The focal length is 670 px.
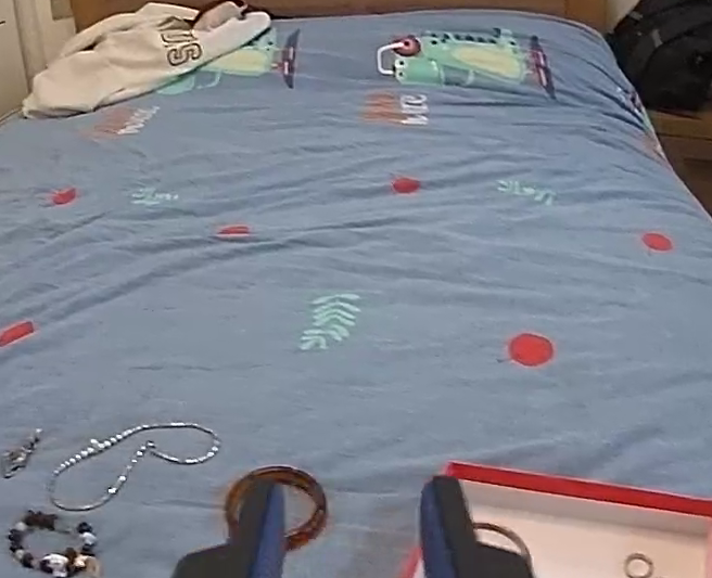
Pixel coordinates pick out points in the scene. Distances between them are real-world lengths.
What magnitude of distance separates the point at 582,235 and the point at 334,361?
0.385m

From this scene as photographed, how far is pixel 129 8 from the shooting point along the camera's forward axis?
70.47 inches

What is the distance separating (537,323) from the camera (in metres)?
0.660

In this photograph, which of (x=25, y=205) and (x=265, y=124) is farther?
(x=265, y=124)

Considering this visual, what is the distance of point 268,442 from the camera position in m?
0.530

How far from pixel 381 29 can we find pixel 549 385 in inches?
44.99

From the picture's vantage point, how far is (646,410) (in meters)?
0.536

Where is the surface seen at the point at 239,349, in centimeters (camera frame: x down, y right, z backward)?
(5.9, -11.3, -64.0)

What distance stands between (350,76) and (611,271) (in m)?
0.841

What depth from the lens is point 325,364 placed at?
0.616 metres

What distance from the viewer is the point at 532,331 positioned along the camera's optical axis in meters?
0.649

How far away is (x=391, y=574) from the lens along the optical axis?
420mm

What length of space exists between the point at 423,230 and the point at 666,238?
32.9cm

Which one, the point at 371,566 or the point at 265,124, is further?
the point at 265,124

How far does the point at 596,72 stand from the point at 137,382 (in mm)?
1212

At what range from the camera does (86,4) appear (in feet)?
5.883

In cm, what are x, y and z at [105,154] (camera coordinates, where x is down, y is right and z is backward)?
(-24.8, -45.3, -113.6)

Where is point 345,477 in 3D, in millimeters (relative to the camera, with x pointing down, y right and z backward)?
(145, -8, -497)

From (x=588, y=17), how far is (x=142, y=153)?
125.9cm

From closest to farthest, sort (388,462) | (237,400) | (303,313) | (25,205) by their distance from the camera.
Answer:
1. (388,462)
2. (237,400)
3. (303,313)
4. (25,205)

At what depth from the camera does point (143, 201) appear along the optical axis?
95.1cm

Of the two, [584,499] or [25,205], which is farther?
[25,205]

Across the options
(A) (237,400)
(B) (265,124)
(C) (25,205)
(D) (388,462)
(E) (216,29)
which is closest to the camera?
(D) (388,462)
